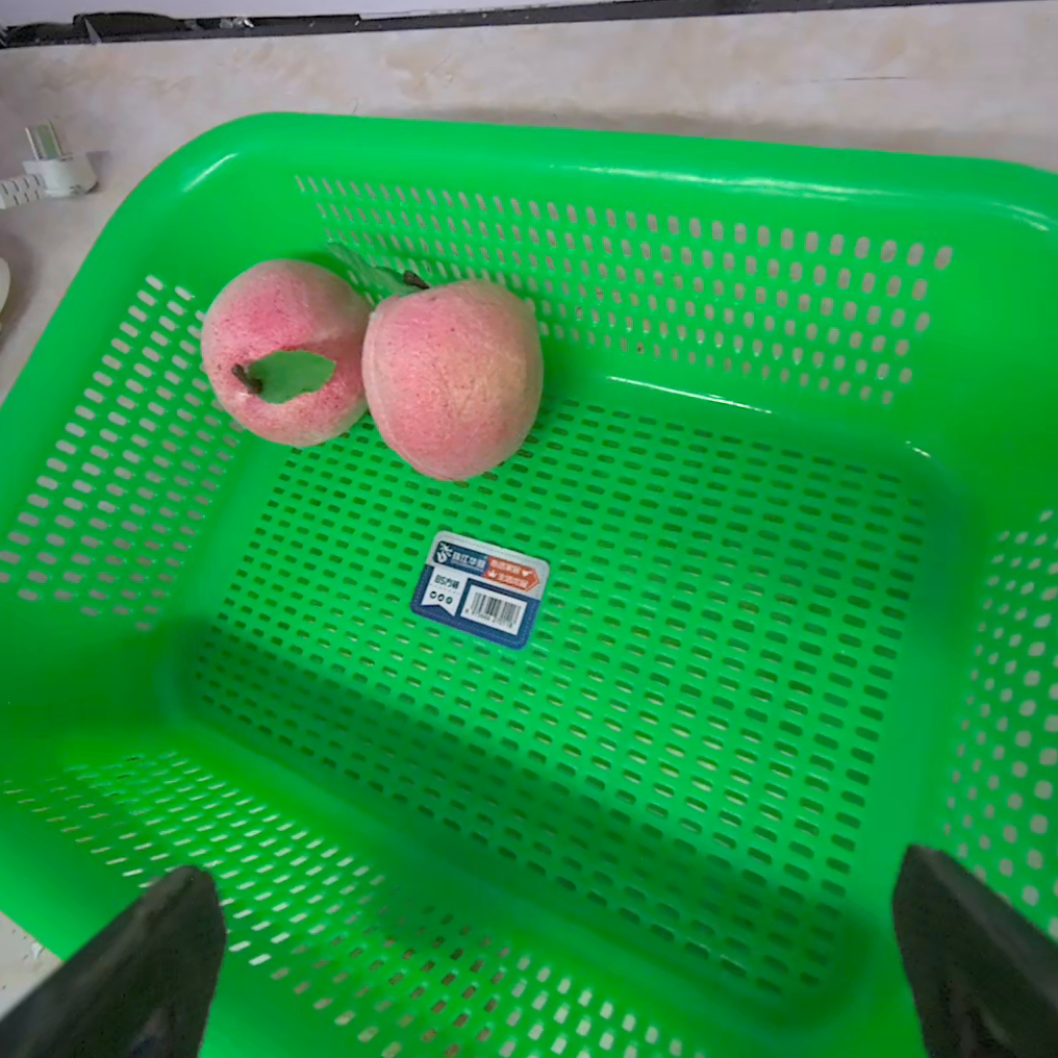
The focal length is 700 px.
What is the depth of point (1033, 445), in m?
0.216
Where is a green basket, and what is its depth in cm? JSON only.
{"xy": [881, 485], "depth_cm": 26.4}
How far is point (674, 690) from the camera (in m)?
0.260
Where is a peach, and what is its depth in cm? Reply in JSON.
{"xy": [450, 347], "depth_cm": 25.6}
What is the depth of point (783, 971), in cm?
22.4
